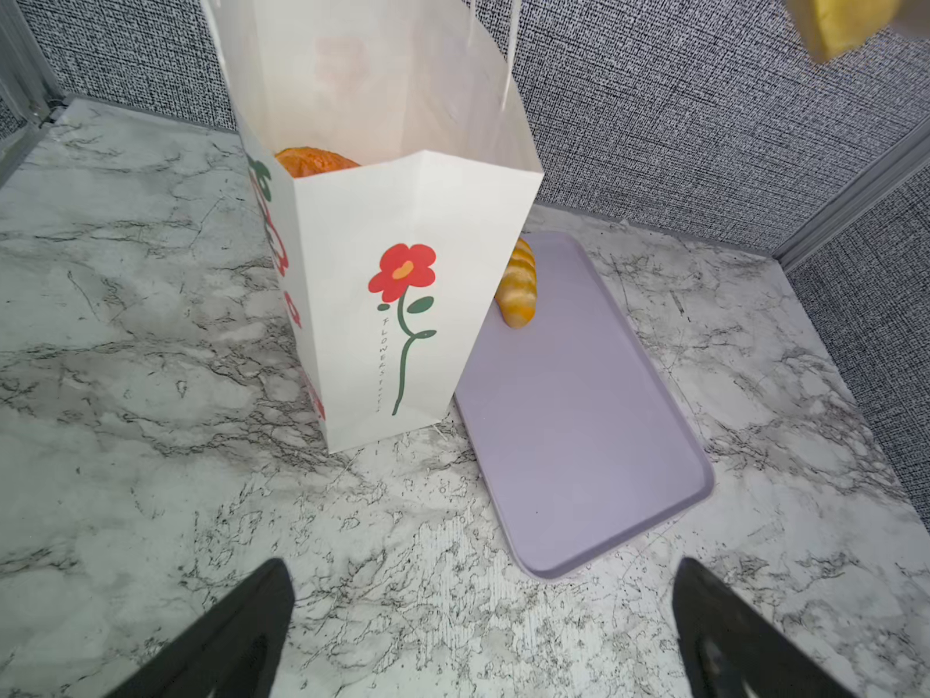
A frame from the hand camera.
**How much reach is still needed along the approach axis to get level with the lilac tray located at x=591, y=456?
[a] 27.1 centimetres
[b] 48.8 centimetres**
a

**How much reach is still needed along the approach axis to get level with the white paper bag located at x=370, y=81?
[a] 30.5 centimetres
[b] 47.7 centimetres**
a

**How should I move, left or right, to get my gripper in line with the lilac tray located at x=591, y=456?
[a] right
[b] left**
a

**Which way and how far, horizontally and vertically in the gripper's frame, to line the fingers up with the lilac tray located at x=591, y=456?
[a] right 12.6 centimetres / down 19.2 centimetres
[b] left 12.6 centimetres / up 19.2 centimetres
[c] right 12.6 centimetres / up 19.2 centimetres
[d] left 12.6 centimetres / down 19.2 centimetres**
a

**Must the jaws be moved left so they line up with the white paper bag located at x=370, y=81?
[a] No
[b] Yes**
b

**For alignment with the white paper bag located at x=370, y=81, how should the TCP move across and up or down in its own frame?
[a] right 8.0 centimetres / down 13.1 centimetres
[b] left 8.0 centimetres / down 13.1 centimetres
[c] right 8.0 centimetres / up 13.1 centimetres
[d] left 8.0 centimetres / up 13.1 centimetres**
d

